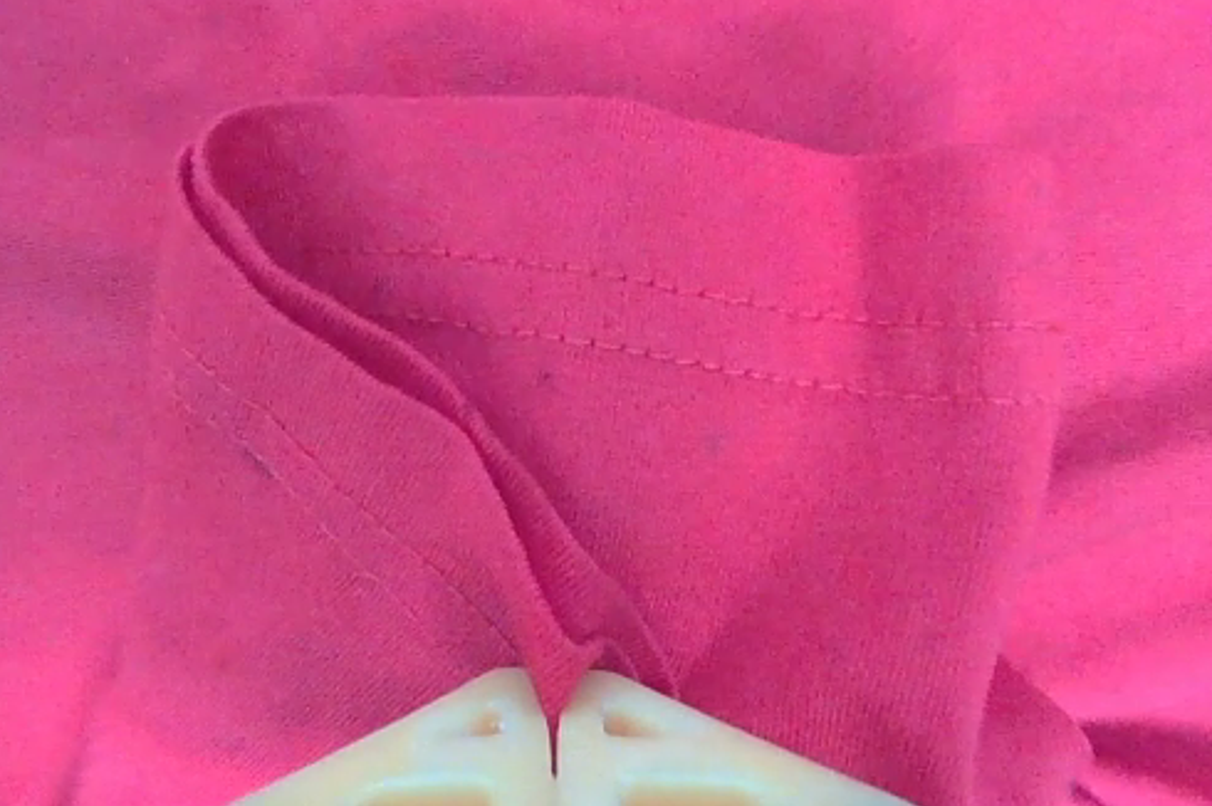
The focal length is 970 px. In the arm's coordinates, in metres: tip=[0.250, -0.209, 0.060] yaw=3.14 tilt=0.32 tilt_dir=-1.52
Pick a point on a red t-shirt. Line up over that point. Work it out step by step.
Red t-shirt: pixel (750, 263)
Where the gripper would land: (557, 609)
Gap right in the image ≈ 0.022 m
Gap up in the image ≈ 0.044 m
Image right, in the arm's axes = (cos(yaw), sin(yaw)) = (cos(3.14), sin(3.14)) = (-1.000, 0.002)
Image up, in the arm's axes = (-sin(yaw), cos(yaw)) = (-0.002, -1.000)
Move = gap right × image right + gap up × image up = 0.022 × (-1.000, 0.002) + 0.044 × (-0.002, -1.000) = (-0.022, -0.044) m
Goal = tip + move = (0.250, -0.209) + (-0.022, -0.044) = (0.228, -0.253) m
Length of the move = √((-0.022)² + (-0.044)²) = 0.049 m
Already lined up (within 0.02 m)? 0.049 ≥ 0.02, so no
